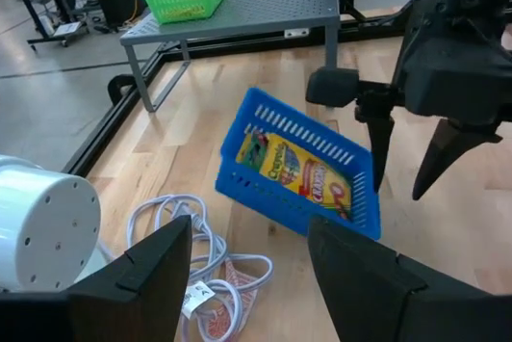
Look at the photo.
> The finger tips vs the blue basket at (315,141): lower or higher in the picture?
lower
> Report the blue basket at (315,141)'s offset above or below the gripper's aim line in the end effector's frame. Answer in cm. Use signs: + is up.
-2.8
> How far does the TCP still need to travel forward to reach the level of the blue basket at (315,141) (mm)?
228
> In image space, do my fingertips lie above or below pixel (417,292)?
above
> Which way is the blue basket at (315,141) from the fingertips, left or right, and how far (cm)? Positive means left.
-8.8
